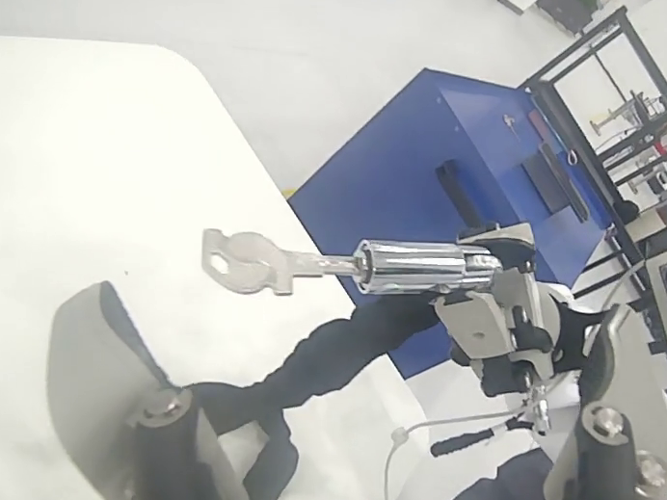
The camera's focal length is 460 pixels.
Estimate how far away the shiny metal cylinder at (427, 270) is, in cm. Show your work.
Physical span ≈ 1.6 cm
Edges: (427, 243), (427, 290)
Apparent span = 290 − 243 = 47 px
Depth = focal length × physical span ÷ apparent span = 460 × 1.6 ÷ 47 = 15.7 cm
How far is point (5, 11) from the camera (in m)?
1.120
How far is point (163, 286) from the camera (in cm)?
42.1
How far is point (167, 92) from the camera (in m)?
0.527
